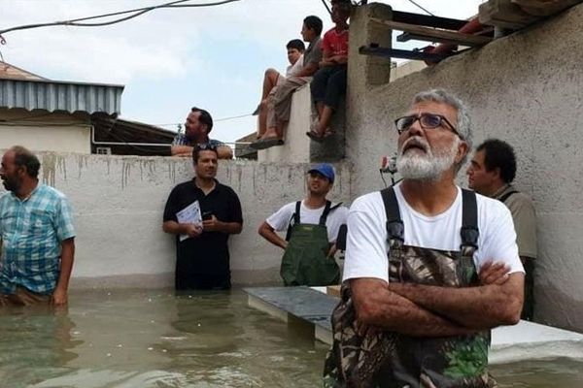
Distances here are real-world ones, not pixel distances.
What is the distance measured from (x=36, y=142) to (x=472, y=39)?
35.9ft

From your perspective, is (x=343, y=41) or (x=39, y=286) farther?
(x=343, y=41)

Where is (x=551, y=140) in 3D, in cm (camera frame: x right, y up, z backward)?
(186, 39, -507)

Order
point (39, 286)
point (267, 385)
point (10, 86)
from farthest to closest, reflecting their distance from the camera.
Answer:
point (10, 86)
point (39, 286)
point (267, 385)

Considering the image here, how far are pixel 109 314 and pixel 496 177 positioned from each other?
135 inches

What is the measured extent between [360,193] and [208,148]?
1.91 m

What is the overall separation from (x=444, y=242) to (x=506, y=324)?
0.34m

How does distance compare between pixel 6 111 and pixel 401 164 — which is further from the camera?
pixel 6 111

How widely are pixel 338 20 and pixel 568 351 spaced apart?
5.20 metres

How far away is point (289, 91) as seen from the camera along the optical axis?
9211 millimetres

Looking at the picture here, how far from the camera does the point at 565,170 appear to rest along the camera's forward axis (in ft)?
16.2

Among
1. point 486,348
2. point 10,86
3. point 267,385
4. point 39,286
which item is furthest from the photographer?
point 10,86

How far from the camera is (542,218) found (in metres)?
5.16

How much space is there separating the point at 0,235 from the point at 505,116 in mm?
4293

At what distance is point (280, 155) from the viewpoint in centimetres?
1005

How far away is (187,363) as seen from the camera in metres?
4.46

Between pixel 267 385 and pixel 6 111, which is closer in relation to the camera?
pixel 267 385

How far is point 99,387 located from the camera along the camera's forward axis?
3.93 metres

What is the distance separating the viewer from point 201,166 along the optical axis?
7.10m

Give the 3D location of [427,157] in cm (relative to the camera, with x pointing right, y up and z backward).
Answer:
(46, 12, -241)

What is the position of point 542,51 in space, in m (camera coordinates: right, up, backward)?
(1.83, 1.04, -5.17)

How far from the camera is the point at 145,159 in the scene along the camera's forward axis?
755 centimetres

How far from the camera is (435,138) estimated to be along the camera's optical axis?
97.0 inches
